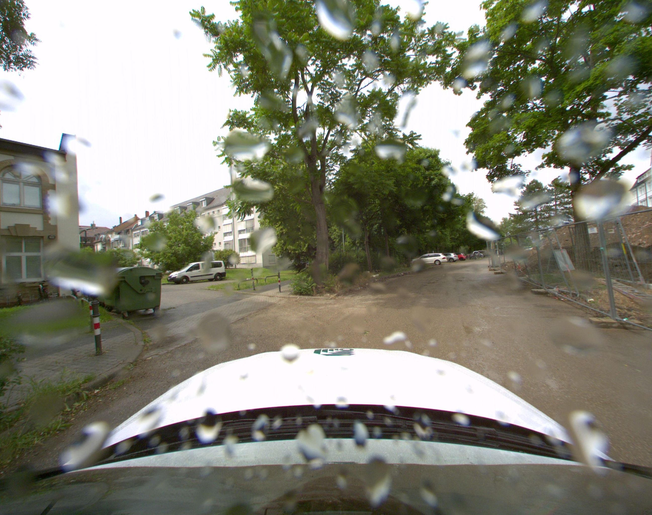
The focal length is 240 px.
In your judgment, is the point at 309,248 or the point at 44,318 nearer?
the point at 44,318

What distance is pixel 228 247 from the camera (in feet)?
153

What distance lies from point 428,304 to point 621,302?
14.5ft

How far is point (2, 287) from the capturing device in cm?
1145

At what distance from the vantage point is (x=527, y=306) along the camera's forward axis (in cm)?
628

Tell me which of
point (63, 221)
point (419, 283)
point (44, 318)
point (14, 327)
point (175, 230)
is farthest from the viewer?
point (175, 230)

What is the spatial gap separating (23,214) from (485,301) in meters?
20.7

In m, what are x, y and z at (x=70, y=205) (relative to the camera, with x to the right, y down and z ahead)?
(-14.13, -2.74, 13.26)

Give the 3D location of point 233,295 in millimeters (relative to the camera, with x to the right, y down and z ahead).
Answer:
(-4321, 1737, 10829)

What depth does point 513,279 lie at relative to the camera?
10.8 m

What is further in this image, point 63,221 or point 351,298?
point 63,221

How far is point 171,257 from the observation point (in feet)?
98.5

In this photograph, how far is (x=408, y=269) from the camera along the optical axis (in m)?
19.6

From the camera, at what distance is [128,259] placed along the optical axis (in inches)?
2467

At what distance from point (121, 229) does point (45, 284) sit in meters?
84.5

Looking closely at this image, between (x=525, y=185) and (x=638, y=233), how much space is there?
34.9ft

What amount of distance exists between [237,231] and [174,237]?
15.5 metres

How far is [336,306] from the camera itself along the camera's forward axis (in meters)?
7.47

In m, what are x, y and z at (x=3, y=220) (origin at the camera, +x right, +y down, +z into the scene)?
(-15.57, -1.66, 11.62)

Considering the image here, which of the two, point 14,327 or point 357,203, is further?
point 357,203

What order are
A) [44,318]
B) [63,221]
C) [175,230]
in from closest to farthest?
[44,318] → [63,221] → [175,230]

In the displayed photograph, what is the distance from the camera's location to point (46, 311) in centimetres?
782

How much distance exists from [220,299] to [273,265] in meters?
32.2
